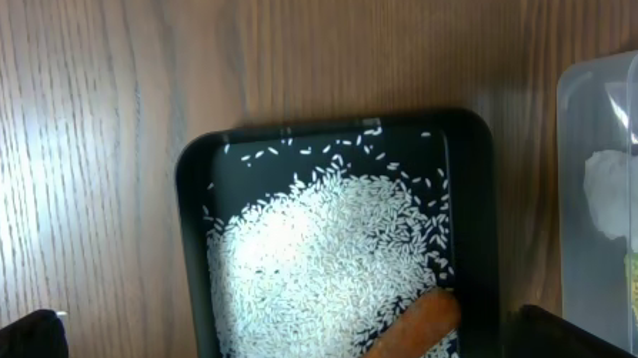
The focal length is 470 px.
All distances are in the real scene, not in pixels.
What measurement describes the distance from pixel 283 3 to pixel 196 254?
0.555 feet

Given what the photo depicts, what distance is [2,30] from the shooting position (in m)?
0.26

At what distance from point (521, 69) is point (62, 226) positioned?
0.32 meters

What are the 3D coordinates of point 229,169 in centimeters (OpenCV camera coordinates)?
(-5.8, -0.6, 29.5)

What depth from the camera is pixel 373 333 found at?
326 millimetres

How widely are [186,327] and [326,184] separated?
0.13 m

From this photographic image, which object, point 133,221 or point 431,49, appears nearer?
point 133,221

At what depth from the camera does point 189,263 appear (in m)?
0.29

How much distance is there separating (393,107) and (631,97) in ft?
0.43

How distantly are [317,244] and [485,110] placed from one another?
0.480ft

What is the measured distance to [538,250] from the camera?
345mm

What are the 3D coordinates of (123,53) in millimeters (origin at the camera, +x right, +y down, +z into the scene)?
(-121, -77, 274)

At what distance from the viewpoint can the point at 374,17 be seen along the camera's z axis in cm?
30.1

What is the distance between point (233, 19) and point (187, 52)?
0.115ft

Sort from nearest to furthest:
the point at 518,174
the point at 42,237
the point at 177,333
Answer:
the point at 42,237, the point at 177,333, the point at 518,174

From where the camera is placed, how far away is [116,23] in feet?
0.89

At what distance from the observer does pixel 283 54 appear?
0.29m

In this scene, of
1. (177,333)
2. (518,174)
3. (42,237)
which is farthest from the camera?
(518,174)

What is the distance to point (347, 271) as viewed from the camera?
1.040ft

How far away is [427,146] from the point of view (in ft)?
1.04

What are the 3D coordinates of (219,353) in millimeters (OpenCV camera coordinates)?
(-68, 117, 308)

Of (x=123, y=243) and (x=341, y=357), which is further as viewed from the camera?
(x=341, y=357)

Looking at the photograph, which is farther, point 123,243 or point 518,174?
point 518,174
